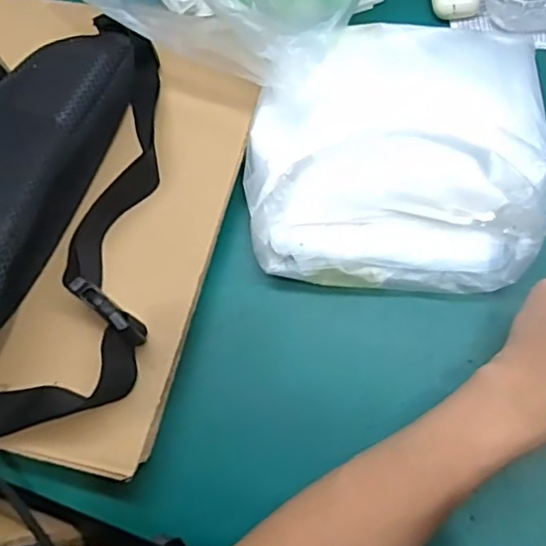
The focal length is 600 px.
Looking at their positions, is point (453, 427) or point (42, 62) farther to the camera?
point (42, 62)

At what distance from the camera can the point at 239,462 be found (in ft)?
1.417

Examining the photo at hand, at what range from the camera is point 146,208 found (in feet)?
1.564

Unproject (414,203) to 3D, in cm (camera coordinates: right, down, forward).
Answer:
(11.1, -5.4, 44.8)

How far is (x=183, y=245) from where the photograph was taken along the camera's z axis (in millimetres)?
459

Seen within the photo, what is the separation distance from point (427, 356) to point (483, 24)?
1.059 feet

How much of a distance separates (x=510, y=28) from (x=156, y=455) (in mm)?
476

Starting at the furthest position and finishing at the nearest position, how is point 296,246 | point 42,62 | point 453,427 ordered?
point 42,62 > point 296,246 > point 453,427

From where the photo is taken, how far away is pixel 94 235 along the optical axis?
18.53 inches

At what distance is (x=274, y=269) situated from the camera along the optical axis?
44.7 cm

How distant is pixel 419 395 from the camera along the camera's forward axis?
433mm

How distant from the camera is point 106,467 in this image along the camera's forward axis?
406mm

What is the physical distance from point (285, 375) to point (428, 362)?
0.106 m

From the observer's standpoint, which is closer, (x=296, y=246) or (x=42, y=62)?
(x=296, y=246)

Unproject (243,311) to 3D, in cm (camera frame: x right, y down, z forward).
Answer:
(-2.0, 2.7, 45.9)

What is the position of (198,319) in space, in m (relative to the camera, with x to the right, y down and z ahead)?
(-0.053, 0.033, 0.460)

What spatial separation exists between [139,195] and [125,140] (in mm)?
54

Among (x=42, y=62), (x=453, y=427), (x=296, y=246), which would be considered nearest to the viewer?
(x=453, y=427)

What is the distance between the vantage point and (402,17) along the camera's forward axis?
0.537 m

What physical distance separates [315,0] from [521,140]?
0.708 ft

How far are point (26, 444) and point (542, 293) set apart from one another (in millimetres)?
352

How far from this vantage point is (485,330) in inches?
17.07
